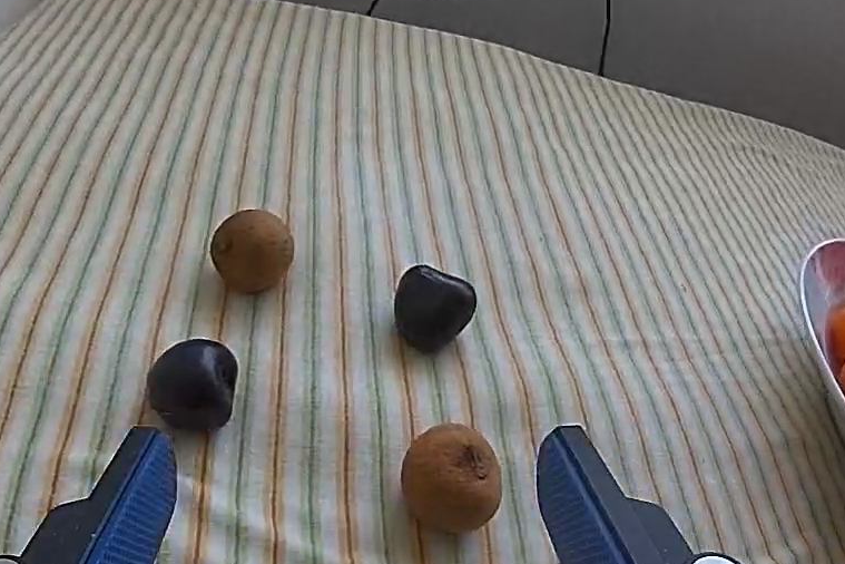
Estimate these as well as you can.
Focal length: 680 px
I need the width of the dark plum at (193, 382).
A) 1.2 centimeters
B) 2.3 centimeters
B
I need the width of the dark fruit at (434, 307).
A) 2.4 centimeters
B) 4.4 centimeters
A
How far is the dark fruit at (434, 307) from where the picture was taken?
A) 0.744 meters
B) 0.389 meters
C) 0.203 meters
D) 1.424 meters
C
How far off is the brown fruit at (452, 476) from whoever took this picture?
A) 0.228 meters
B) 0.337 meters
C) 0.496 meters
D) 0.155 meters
D
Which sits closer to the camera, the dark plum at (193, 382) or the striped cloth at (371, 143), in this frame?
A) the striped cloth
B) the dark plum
B
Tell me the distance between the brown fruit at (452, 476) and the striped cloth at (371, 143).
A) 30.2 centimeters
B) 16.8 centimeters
B
